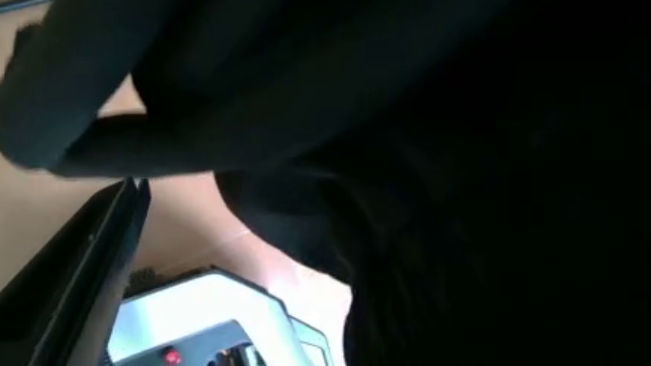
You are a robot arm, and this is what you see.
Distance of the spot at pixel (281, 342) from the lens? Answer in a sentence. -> Measured from the camera, the spot at pixel (281, 342) is 0.916 meters away.
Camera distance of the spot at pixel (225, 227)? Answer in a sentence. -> From the viewpoint of this photo, the spot at pixel (225, 227) is 1.150 meters away.
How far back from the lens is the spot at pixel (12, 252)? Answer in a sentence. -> From the look of it, the spot at pixel (12, 252) is 0.944 meters from the camera.
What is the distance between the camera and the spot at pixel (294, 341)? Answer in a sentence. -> The range from the camera to the spot at pixel (294, 341) is 0.926 meters.
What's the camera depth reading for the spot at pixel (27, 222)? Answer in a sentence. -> From the lens, the spot at pixel (27, 222) is about 0.961 meters away.
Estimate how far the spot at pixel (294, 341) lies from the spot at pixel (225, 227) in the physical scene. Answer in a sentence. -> The estimated distance from the spot at pixel (294, 341) to the spot at pixel (225, 227) is 0.349 meters.
